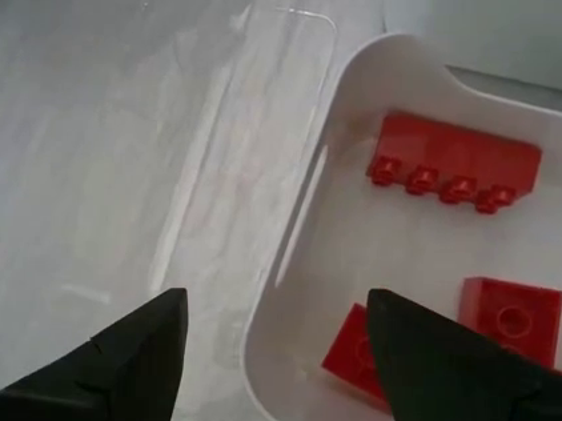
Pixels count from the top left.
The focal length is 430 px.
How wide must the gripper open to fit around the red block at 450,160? 3.6cm.
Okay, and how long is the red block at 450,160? 6.4cm.
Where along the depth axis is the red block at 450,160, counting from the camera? 18.4cm.
